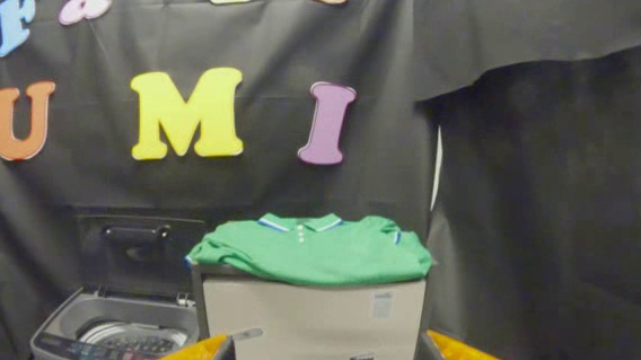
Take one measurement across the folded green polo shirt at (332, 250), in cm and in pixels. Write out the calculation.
Physical size ≈ 40.1 cm
Opposite edges: (191, 250), (427, 250)
Size in the image = 427 − 191 = 236 px
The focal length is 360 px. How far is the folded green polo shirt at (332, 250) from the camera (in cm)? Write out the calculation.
Depth = focal length × physical size / size in the image = 360 × 40.1 / 236 = 61.2 cm
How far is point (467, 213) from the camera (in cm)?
103.2
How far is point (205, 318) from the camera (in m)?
0.525
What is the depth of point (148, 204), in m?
1.079
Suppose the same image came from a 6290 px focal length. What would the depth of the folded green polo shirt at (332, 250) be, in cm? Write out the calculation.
Depth = focal length × physical size / size in the image = 6290 × 40.1 / 236 = 1068.8 cm
